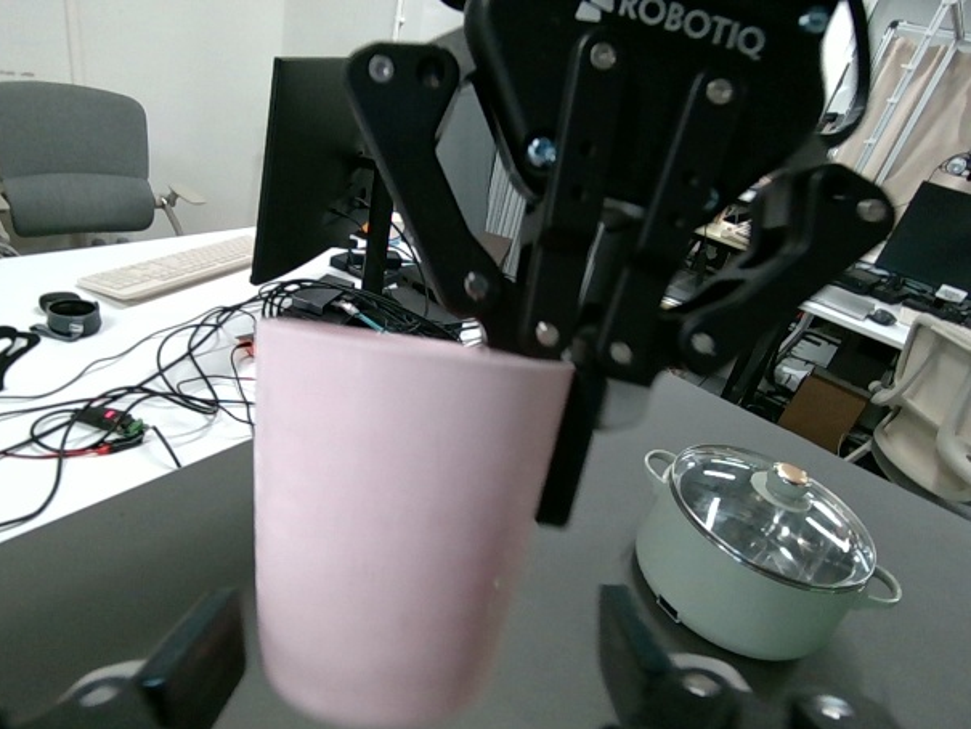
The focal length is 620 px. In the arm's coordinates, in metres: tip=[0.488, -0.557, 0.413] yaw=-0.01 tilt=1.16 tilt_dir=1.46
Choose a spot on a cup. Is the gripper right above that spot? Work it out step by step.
Cup: at (394, 521)
Where the gripper would land: below the picture
Error right in the picture ≈ -0.014 m
Error up in the picture ≈ -0.024 m (as if seen from straight overhead; perspective puts the point's pixel above the landing spot)
Picture right, in the arm's axes = (cos(yaw), sin(yaw)) = (cos(-0.01), sin(-0.01)) = (1.000, -0.010)
Picture up, in the arm's axes = (-sin(yaw), cos(yaw)) = (0.010, 1.000)
Move = error right · picture right + error up · picture up = -0.014 · (1.000, -0.010) + (-0.024) · (0.010, 1.000) = (-0.014, -0.024) m
Target = tip + move = (0.488, -0.557) + (-0.014, -0.024) = (0.474, -0.581) m
Length of the move = √((-0.014)² + (-0.024)²) = 0.028 m
Lined up (within 0.02 m)? 0.028 ≥ 0.02, so no
